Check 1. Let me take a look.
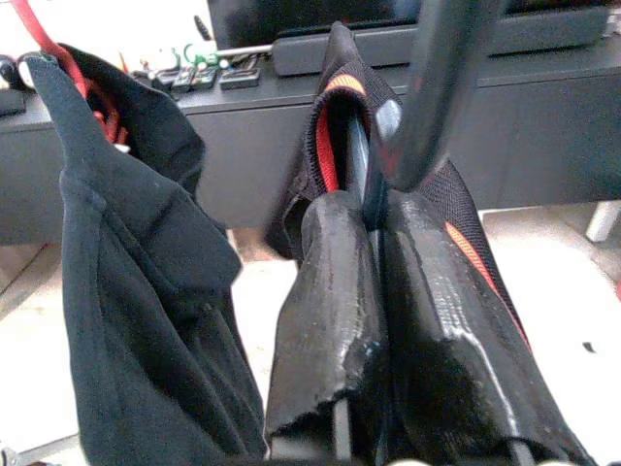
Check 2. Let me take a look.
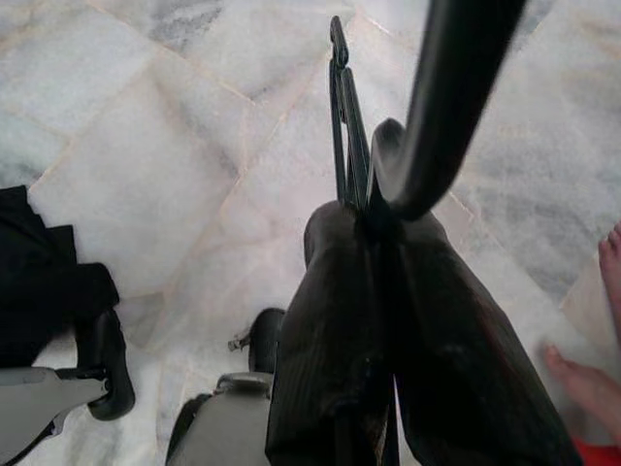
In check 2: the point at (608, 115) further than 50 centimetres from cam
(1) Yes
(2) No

1

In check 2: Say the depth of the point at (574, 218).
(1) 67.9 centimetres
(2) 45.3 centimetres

1

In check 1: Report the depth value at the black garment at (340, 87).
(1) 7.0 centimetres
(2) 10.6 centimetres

2

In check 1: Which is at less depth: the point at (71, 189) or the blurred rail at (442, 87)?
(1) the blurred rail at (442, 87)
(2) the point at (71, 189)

1

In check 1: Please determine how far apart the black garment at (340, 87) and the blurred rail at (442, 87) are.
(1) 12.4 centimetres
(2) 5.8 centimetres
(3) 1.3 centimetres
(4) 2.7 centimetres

2

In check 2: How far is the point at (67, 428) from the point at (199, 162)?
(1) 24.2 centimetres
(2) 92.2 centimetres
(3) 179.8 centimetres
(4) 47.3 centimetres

4

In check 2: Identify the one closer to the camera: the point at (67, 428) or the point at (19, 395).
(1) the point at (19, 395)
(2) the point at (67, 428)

1

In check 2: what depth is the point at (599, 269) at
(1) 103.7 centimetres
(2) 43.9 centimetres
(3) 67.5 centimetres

3

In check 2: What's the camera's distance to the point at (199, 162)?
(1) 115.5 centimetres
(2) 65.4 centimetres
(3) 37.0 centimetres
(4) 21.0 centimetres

2

